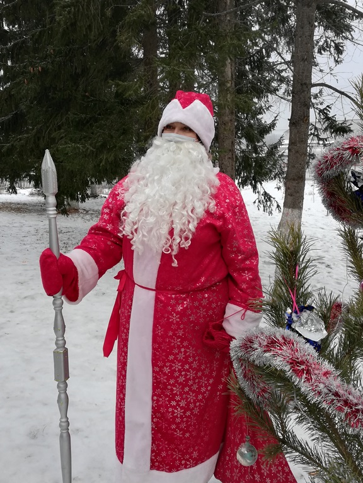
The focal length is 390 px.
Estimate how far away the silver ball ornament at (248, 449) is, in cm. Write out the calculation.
Endpoints: (247, 435), (247, 466)
True span ≈ 13.5 cm
Apparent span = 466 − 435 = 31 px
Depth = focal length × true span ÷ apparent span = 390 × 13.5 ÷ 31 = 169.8 cm
